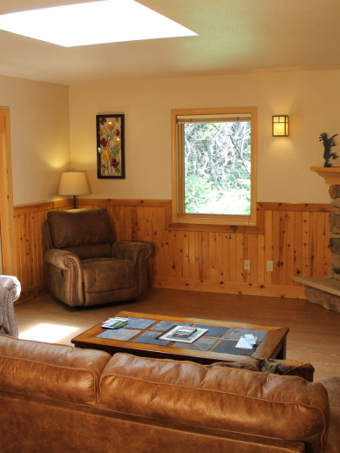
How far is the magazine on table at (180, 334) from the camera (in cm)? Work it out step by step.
Edges: (158, 339), (207, 329)
True size ≈ 31.9 cm
Size in the image = √((207 − 158)² + (339 − 329)²) = 50 px
Focal length ≈ 570 px
Depth = focal length × true size ÷ size in the image = 570 × 31.9 ÷ 50 = 363.7 cm
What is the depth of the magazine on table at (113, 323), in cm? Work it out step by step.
Edges: (102, 323), (127, 323)
True size ≈ 17.7 cm
Size in the image = 127 − 102 = 25 px
Depth = focal length × true size ÷ size in the image = 570 × 17.7 ÷ 25 = 403.6 cm
